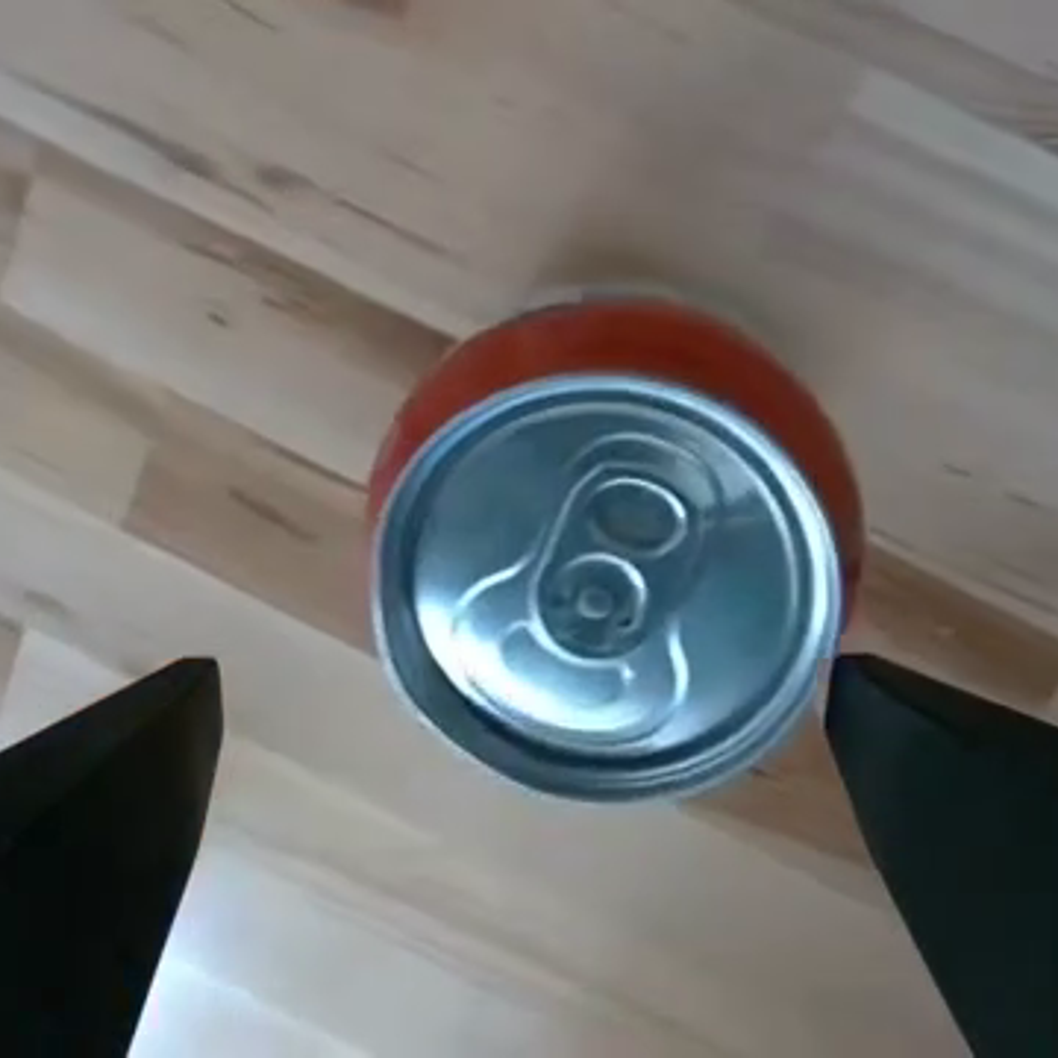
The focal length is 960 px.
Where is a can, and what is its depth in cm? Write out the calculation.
Position in the image: (621, 527)
Endpoints: (615, 295), (615, 800)
Apparent span = 800 − 295 = 505 px
Physical span ≈ 6.3 cm
Distance from the camera = focal length × physical span / apparent span = 960 × 6.3 / 505 = 12.0 cm
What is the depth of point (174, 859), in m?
0.094
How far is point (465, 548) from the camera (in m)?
0.116
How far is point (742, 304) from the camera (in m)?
0.211
